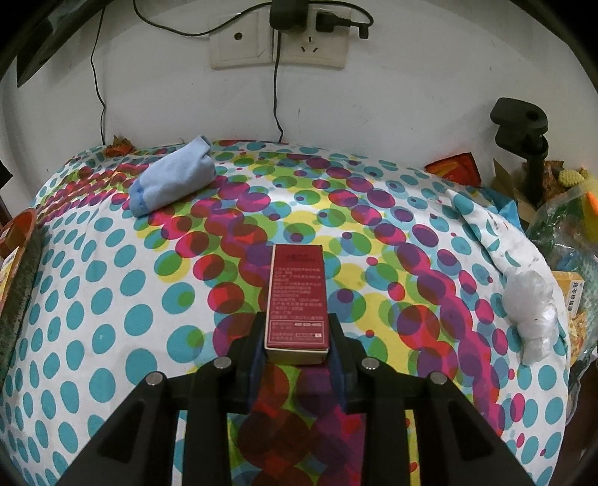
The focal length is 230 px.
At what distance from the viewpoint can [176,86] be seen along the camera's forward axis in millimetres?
232

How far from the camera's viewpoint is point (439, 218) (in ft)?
0.662

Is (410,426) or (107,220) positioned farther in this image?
(107,220)

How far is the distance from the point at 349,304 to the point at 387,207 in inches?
4.60

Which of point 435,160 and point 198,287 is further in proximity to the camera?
point 435,160

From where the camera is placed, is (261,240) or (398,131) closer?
(261,240)

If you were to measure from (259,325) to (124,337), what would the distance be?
100mm

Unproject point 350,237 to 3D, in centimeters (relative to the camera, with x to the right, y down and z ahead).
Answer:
(4.4, -1.7, 17.9)

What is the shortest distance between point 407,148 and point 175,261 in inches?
11.87

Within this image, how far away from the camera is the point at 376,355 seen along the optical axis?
118 mm

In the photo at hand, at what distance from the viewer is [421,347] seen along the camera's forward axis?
120 mm

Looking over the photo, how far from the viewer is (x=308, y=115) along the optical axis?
25.4cm

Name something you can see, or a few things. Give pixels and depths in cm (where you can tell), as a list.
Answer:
- rolled light blue sock (170, 176): 17.9 cm
- slim box (296, 295): 10.9 cm
- small clear plastic bag (533, 310)
- spotted tablecloth (112, 299): 13.2 cm
- white socket plate (293, 52)

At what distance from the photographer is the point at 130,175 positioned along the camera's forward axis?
0.249 m

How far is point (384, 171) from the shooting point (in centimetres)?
25.4

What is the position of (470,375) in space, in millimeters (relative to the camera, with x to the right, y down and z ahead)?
(115, 76, 103)

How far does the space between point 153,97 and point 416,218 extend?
1.333 ft

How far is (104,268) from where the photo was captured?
14.9 centimetres
